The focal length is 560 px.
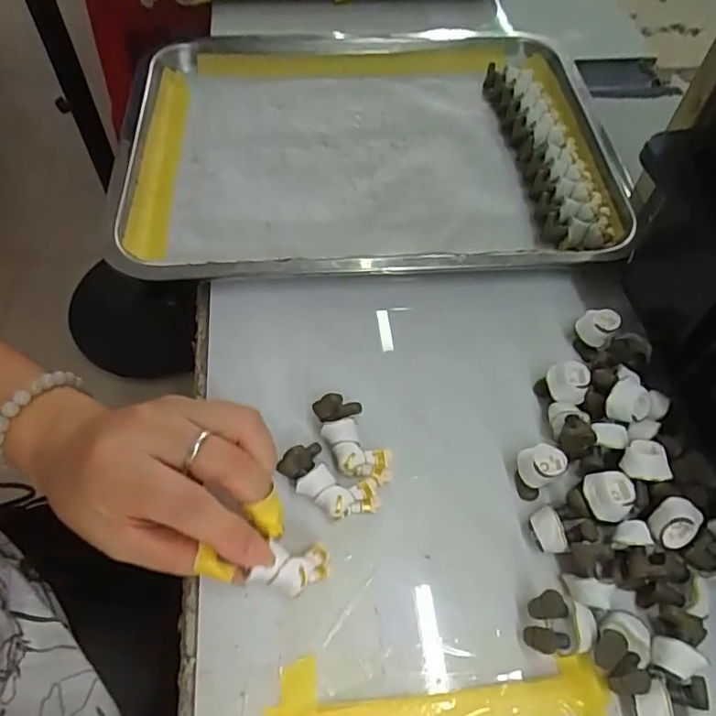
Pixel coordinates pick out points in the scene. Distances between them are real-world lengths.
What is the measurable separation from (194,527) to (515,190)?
309 millimetres

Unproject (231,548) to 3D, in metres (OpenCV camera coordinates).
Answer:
(-0.050, 0.076, 0.223)

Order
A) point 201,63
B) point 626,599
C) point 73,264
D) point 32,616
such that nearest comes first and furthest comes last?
point 626,599
point 32,616
point 201,63
point 73,264

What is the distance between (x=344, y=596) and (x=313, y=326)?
15.7cm

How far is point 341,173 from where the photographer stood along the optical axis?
413mm

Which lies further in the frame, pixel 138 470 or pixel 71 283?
pixel 71 283

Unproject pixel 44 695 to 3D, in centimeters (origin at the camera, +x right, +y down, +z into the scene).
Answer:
(-15.4, 16.6, 27.7)

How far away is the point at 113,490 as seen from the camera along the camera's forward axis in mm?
219

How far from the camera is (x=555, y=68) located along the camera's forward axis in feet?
1.50

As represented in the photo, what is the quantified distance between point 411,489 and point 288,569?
3.02 inches

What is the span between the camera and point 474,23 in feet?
1.76

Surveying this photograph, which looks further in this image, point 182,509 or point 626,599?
point 626,599

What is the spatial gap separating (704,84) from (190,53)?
40.2 cm

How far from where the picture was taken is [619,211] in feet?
1.27

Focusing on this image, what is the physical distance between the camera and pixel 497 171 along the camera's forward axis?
407mm

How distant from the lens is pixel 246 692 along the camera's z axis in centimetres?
23.8

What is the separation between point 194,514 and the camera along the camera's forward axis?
21.8cm

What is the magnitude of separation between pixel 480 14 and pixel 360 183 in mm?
261

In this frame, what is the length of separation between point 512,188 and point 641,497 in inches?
8.96

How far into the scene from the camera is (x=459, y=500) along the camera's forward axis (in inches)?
11.22

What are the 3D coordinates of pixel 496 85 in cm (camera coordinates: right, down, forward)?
(10.9, -21.4, 44.3)

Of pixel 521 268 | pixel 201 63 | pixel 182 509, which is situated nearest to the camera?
pixel 182 509

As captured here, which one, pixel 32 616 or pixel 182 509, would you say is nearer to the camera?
pixel 182 509
